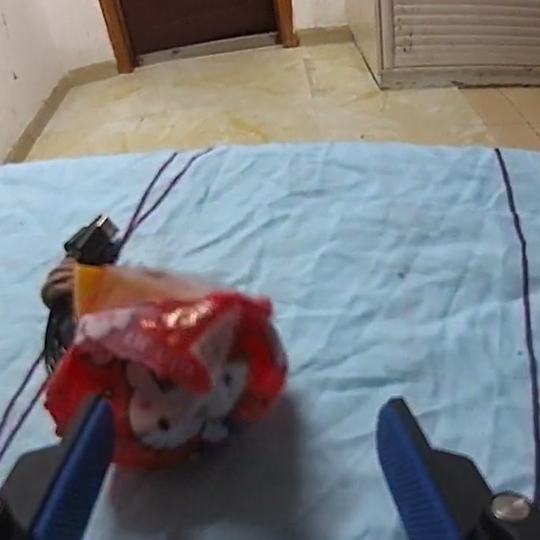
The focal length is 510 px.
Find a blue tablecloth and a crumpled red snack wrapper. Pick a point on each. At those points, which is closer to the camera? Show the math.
Blue tablecloth: pixel (402, 277), depth ≈ 17.7 cm
Crumpled red snack wrapper: pixel (179, 385), depth ≈ 12.1 cm
Comparison: 12.1 < 17.7
Answer: crumpled red snack wrapper
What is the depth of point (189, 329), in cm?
11.8
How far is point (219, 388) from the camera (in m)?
0.124
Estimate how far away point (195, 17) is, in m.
2.238
